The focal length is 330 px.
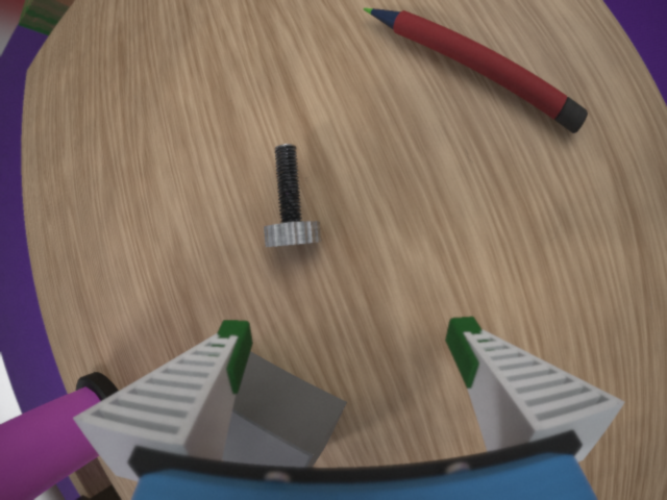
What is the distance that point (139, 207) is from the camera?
0.741ft

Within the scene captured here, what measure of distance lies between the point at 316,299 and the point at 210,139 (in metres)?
0.125

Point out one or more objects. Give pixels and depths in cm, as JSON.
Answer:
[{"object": "block", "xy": [279, 418], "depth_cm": 14.6}, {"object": "bolt", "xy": [290, 204], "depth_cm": 16.3}, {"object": "marker", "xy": [486, 65], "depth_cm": 13.2}]

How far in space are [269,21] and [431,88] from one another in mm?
119

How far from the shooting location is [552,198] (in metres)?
0.138

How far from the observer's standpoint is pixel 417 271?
0.163 meters

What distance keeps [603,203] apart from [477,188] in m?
0.071

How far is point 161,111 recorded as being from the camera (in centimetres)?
21.5

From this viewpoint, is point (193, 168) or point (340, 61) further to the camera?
point (193, 168)

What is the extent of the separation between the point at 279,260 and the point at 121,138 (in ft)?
0.616

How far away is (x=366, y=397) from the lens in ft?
0.575

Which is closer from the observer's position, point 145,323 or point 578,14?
point 578,14

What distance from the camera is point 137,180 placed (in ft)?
0.741

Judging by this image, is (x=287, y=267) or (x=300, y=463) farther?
(x=287, y=267)

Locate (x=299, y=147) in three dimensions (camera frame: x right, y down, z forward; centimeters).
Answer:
(-1.9, -5.8, 18.0)

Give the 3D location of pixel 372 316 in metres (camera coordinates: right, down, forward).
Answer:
(0.021, 0.035, 0.172)

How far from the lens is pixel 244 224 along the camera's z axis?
0.194 meters

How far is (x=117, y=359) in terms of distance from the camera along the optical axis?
0.823ft
